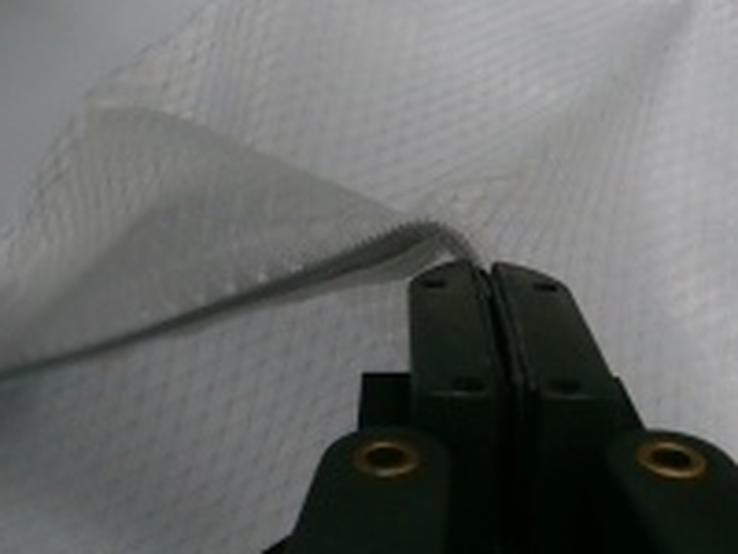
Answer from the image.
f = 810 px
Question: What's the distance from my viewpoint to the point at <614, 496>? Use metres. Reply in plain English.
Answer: Measured from the camera, the point at <614, 496> is 0.070 meters away.

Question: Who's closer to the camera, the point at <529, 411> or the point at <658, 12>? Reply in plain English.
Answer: Out of the point at <529, 411> and the point at <658, 12>, closest to the camera is the point at <529, 411>.

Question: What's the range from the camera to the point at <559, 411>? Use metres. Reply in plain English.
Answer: From the viewpoint of this photo, the point at <559, 411> is 0.078 meters away.

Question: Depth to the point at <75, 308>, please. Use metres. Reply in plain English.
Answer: The z-distance from the camera to the point at <75, 308> is 0.228 meters.

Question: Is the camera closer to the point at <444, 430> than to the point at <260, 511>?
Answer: Yes

